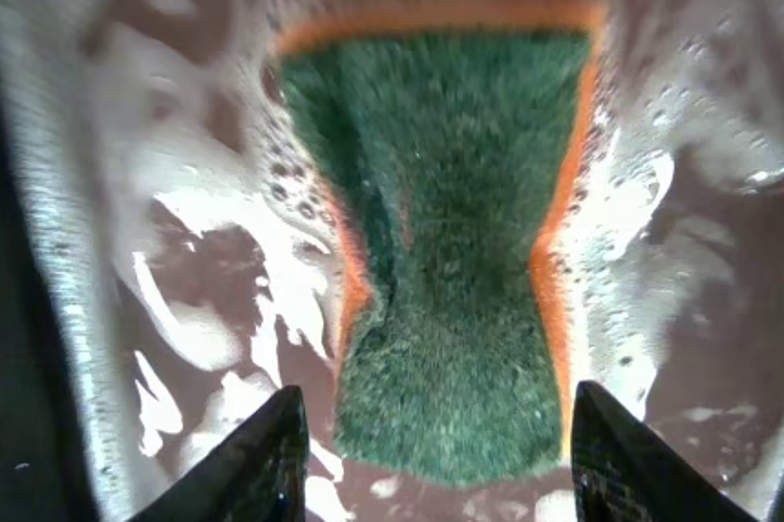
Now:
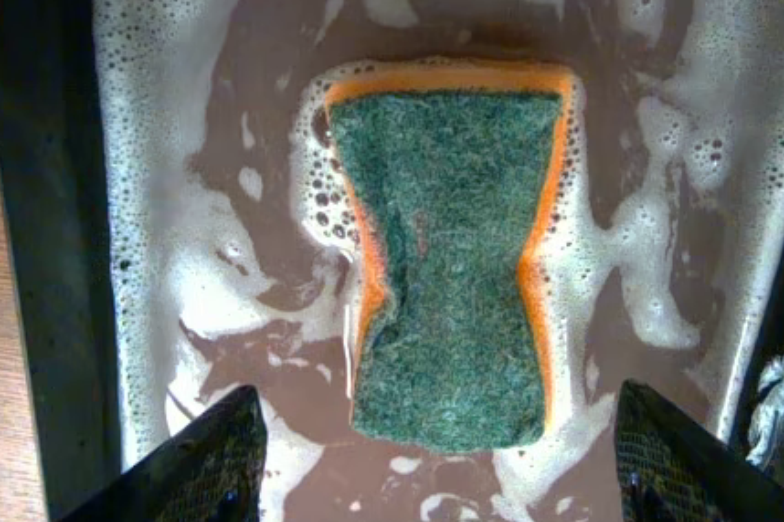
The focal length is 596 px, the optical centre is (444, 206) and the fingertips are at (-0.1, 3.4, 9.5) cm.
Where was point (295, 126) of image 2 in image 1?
[240, 79]
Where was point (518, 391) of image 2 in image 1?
[529, 409]
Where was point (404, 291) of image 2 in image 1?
[392, 287]
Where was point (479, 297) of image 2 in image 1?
[481, 300]
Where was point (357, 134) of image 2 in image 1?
[315, 94]
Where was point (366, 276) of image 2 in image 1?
[345, 268]
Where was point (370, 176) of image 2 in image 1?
[336, 149]
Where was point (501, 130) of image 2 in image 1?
[507, 84]
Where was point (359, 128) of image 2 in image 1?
[317, 87]
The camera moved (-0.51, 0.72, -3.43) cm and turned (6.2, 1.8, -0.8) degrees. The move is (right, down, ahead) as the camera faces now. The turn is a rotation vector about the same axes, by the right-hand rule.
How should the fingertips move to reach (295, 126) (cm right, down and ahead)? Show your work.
In image 1: (240, 79)
Lens distortion: small
Corrected for the turn = (240, 79) rotated by (-6.2, -1.8, 0.8) degrees = (224, 141)
Shift in x = 224 − 295 = -71 px
Pixels from centre = 224 − 444 = -220 px
Depth = (focal length × move right − pixels from centre × move ahead) / shift = (596 × (-0.51) − (-220) × (-3.43)) / (-71) = (-303.96 − 754.6) / (-71) = -1058.56 / (-71) = 14.9 cm
Right of the camera = (x − centre x) × depth / focal length = (295 − 444) × 14.9 / 596 = -3.7 cm
Down from the camera = (y − centre y) × depth / focal length = (126 − 206) × 14.9 / 596 = -2.0 cm
From the fingertips = (right, down, depth) − fingertips = (-3.7, -2.0, 14.9) − (-0.1, 3.4, 9.5) = (-3.6, -5.4, 5.4) cm
Between the fingers? no
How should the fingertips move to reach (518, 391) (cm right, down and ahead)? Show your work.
In image 1: (529, 409)
Lens distortion: small
Corrected for the turn = (529, 409) rotated by (-6.2, -1.8, 0.8) degrees = (510, 484)
Shift in y = 484 − 391 = 93 px
Pixels from centre = 484 − 206 = 278 px
Depth = (focal length × move down − pixels from centre × move ahead) / shift = (596 × 0.72 − 278 × (-3.43)) / 93 = (429.12 − (-953.54)) / 93 = 1382.66 / 93 = 14.9 cm
Right of the camera = (x − centre x) × depth / focal length = (518 − 444) × 14.9 / 596 = 1.9 cm
Down from the camera = (y − centre y) × depth / focal length = (391 − 206) × 14.9 / 596 = 4.6 cm
From the fingertips = (right, down, depth) − fingertips = (1.9, 4.6, 14.9) − (-0.1, 3.4, 9.5) = (2.0, 1.2, 5.4) cm
Between the fingers? no
